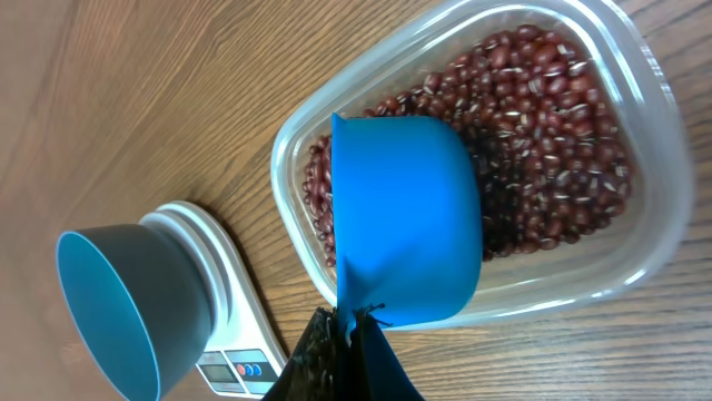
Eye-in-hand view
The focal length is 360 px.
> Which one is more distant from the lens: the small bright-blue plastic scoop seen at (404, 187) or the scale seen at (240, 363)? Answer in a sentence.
Of the small bright-blue plastic scoop seen at (404, 187) and the scale seen at (240, 363), the one with the larger depth is the scale.
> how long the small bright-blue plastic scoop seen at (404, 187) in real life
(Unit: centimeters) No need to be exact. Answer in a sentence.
Measured along its longest side, the small bright-blue plastic scoop seen at (404, 187) is about 8 cm.
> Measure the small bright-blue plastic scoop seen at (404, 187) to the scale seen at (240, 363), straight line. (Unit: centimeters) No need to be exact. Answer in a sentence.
Measured in 3D, the distance from the small bright-blue plastic scoop seen at (404, 187) to the scale seen at (240, 363) is 32 cm.
